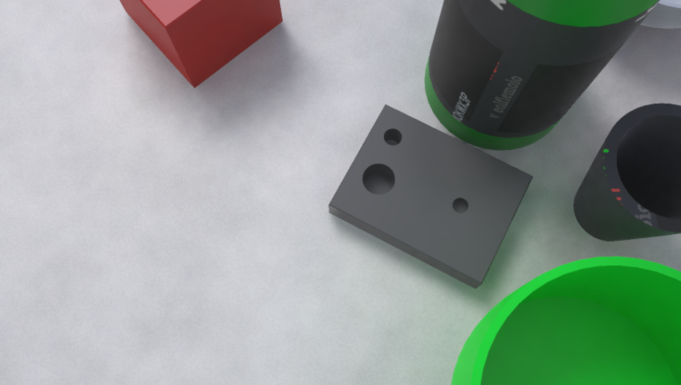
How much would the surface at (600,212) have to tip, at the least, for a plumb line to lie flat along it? 9 degrees
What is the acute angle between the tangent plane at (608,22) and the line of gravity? 1 degree
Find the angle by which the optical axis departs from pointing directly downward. 17 degrees
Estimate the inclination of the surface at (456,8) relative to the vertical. 0 degrees
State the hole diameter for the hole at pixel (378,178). 13 mm
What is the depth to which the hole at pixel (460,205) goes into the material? 4 mm
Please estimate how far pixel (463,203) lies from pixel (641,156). 70 mm
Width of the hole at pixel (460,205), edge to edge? 6 mm
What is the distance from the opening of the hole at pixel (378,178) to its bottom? 9 mm
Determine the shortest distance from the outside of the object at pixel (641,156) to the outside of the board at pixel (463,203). 19 mm
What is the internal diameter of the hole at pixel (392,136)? 8 mm
